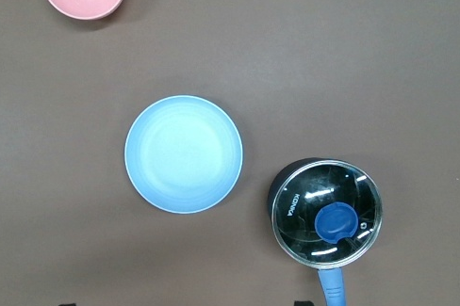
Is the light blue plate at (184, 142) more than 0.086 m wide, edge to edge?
yes
